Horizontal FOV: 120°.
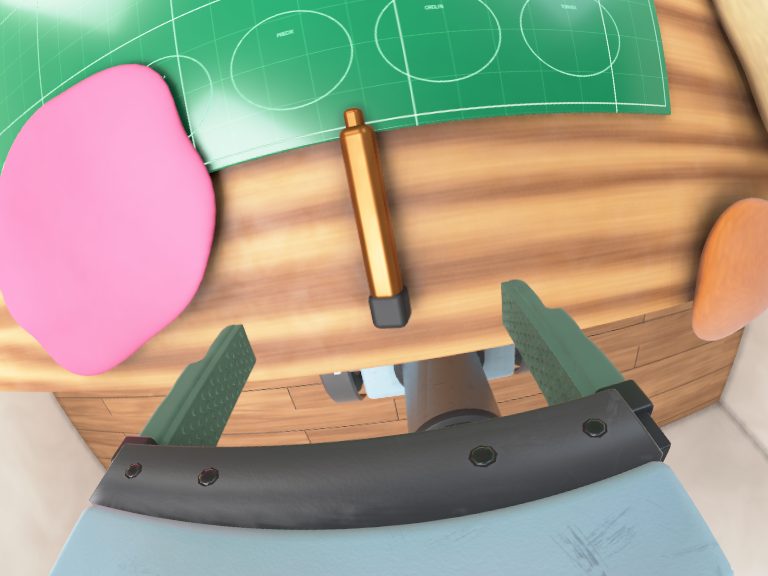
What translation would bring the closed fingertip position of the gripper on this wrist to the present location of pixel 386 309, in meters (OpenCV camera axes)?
(0.007, 0.000, 0.117)

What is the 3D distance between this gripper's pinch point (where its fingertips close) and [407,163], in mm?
148

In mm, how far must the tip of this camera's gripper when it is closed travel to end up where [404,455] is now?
95

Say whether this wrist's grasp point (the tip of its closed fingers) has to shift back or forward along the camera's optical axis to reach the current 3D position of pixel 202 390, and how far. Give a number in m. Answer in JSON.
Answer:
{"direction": "back", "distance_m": 0.042}

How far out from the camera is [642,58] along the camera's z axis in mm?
204

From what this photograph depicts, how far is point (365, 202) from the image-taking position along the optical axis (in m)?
0.242

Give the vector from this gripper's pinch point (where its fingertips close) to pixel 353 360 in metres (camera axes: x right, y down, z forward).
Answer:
(-0.022, 0.049, 0.167)

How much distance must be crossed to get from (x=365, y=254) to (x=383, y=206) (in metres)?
0.037

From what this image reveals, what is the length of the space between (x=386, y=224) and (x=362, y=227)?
0.055 feet

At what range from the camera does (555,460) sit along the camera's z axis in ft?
0.163

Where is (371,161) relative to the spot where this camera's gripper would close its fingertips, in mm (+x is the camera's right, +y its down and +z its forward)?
(-3, -99, 80)

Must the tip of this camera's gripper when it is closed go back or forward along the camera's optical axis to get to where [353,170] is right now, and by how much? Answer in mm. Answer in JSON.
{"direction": "forward", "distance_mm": 83}

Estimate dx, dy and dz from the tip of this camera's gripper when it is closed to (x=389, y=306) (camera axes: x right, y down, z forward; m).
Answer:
(0.009, -0.002, 0.116)

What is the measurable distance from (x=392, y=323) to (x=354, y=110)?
6.10 inches

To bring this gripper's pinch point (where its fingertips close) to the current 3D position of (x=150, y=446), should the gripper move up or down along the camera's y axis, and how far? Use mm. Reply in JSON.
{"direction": "down", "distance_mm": 21}

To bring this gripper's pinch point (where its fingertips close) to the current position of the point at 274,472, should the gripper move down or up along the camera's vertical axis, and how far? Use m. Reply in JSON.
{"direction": "down", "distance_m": 0.018}

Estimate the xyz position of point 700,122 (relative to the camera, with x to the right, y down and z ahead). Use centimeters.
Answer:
(29.8, -15.6, 22.7)

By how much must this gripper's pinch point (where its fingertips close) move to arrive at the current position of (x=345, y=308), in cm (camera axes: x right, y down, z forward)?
(-2.6, 0.1, 14.7)

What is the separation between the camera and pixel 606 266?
0.936 ft

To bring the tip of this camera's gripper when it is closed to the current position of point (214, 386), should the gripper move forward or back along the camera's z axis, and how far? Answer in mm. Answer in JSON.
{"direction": "back", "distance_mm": 34}
